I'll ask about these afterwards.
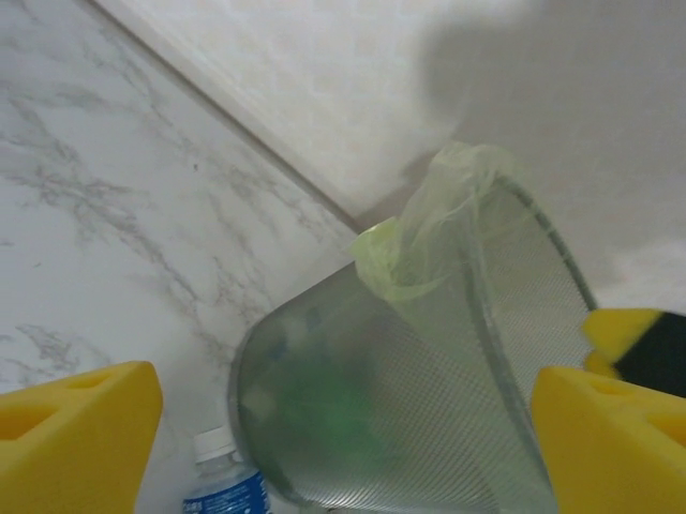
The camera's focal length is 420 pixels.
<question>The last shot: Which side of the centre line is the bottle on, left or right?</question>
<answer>left</answer>
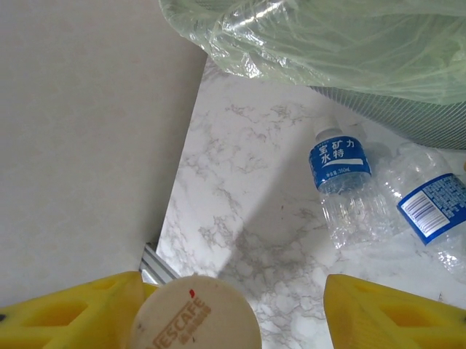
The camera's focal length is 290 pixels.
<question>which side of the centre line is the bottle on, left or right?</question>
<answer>right</answer>
